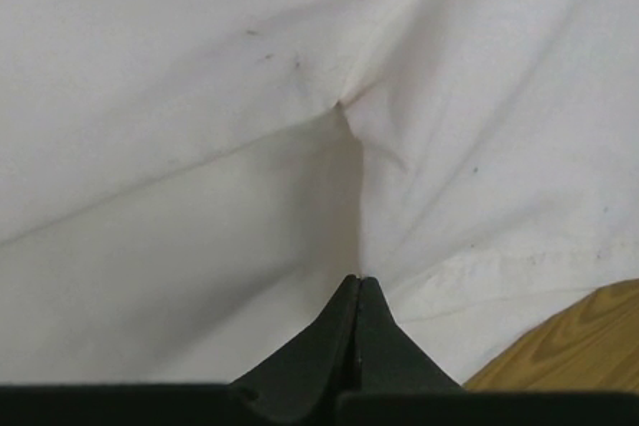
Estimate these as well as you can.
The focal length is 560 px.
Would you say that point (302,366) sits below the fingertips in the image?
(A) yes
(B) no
(A) yes
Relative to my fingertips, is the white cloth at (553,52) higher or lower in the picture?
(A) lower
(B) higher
(B) higher
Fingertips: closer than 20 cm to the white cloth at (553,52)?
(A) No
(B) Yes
(B) Yes
